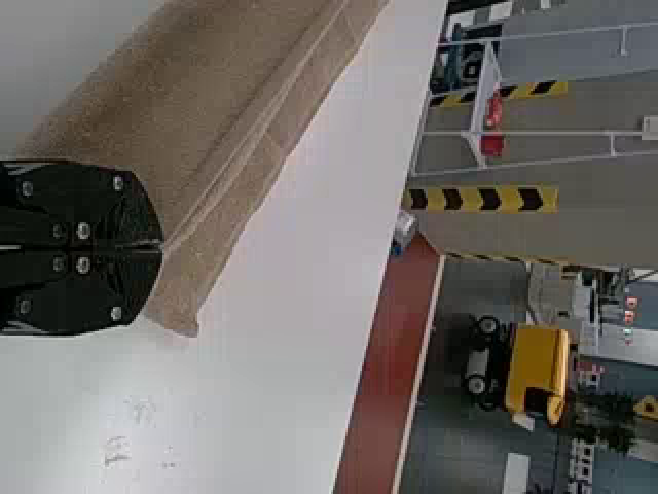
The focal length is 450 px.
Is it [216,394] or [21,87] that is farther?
[216,394]

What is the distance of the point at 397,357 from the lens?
8.772 feet

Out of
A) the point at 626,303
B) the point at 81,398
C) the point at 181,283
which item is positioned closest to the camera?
the point at 81,398

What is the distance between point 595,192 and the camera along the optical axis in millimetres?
2022

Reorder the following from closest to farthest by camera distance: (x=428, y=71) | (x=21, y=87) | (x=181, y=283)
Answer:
(x=21, y=87) < (x=181, y=283) < (x=428, y=71)

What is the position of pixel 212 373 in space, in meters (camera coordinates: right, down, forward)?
(-0.096, 0.103, 0.361)

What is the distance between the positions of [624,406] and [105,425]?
14.038 meters

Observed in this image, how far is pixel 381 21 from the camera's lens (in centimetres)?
56.8

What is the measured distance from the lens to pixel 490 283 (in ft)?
14.815

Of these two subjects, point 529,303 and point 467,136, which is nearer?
point 467,136

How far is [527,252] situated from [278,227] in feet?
8.383

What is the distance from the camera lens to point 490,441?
15.861 ft

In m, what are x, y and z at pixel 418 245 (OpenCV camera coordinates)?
(0.560, -0.007, 2.850)

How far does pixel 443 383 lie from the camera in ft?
11.246

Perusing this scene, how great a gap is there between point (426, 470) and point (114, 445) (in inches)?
133.22

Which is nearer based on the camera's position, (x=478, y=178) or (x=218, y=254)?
(x=218, y=254)

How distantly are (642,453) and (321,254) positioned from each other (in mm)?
14338

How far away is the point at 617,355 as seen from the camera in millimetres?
11458

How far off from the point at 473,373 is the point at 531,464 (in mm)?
4522

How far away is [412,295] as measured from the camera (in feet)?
9.213

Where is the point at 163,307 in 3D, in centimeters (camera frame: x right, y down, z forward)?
(-11.3, 4.1, 30.0)

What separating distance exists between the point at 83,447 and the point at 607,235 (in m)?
2.505

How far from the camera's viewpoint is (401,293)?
2681mm
